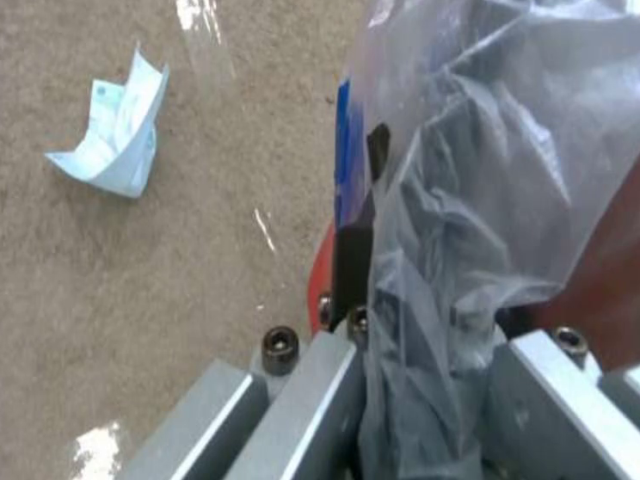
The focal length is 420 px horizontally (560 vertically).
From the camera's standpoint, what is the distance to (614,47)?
7.7 cm

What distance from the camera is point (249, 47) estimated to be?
0.473 metres

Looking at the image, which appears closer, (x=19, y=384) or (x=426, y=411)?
(x=426, y=411)

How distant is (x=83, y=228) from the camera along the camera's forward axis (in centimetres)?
39.4

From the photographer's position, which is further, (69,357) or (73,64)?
(73,64)

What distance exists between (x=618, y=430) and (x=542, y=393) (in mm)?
13

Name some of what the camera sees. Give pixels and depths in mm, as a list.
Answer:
- pale folded paper [113,129]: 408 mm

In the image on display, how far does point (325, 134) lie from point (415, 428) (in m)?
0.400

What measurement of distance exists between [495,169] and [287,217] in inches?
14.36

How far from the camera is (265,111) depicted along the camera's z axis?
1.507ft

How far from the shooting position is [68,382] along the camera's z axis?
366 mm

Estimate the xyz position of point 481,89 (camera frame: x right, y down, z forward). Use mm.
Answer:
(32, -22, 78)

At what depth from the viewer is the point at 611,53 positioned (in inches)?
3.05

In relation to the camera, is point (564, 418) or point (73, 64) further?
point (73, 64)

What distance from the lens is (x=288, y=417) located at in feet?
0.246

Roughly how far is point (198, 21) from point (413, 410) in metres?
0.458

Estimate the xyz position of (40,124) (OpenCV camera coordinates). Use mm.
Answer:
(-258, -81, 405)

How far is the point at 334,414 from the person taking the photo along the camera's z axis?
0.262 ft
